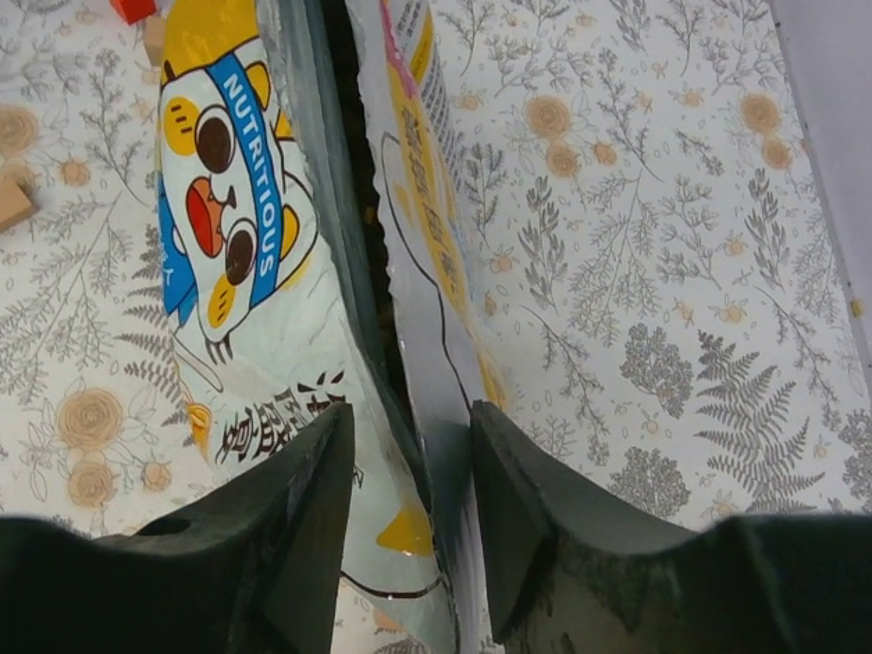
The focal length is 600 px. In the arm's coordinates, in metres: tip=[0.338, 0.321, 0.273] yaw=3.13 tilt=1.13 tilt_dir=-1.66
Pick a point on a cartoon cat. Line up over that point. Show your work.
Cartoon cat: pixel (238, 226)
Where the gripper would land: (411, 414)
Error right in the picture: about -0.057 m
Error up in the picture: about 0.083 m
Picture right, in the arm's axes = (cos(yaw), sin(yaw)) = (cos(3.13), sin(3.13)) = (-1.000, 0.012)
Picture up, in the arm's axes = (-sin(yaw), cos(yaw)) = (-0.012, -1.000)
Move = error right * picture right + error up * picture up = -0.057 * (-1.000, 0.012) + 0.083 * (-0.012, -1.000) = (0.056, -0.084) m
Goal = tip + move = (0.338, 0.321) + (0.056, -0.084) = (0.394, 0.237) m
Distance to move = sqrt(0.056^2 + (-0.084)^2) = 0.101 m
Lined up before the move (within 0.02 m)? 0.101 >= 0.02, so no
